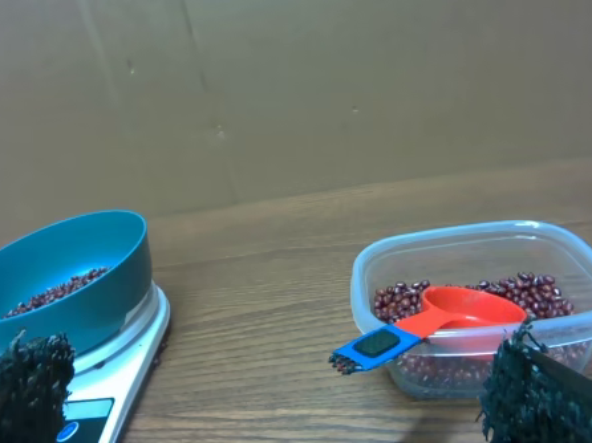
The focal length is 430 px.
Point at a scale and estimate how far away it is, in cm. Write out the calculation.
Position in the image: (116, 365)
Edges: (87, 352), (144, 381)
Size in pixels = √((144 − 87)² + (381 − 352)²) = 64 px
Physical size ≈ 5.2 cm
Distance from the camera = focal length × physical size ÷ size in pixels = 430 × 5.2 ÷ 64 = 34.9 cm
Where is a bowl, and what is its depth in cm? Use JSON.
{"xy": [97, 239], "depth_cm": 44.7}
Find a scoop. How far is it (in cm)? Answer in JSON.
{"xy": [478, 304], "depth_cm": 30.4}
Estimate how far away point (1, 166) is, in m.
0.683
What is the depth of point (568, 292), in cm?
29.8
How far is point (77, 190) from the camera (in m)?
0.685
